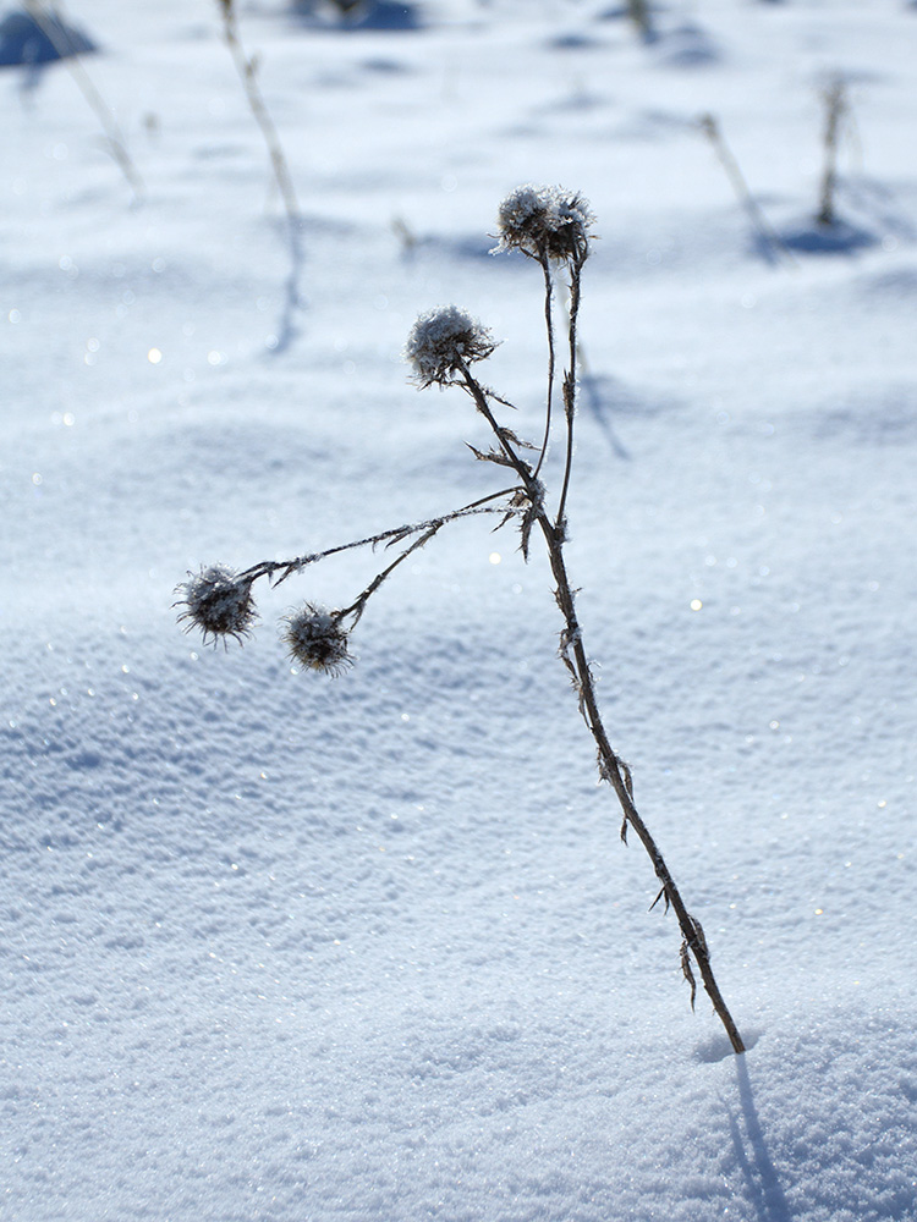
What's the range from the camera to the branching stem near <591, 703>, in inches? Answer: roughly 19.5 inches
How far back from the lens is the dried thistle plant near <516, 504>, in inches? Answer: roughly 19.2 inches
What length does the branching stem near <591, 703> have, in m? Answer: roughly 0.246 metres
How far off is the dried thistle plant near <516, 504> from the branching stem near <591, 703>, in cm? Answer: roughly 7.1 centimetres
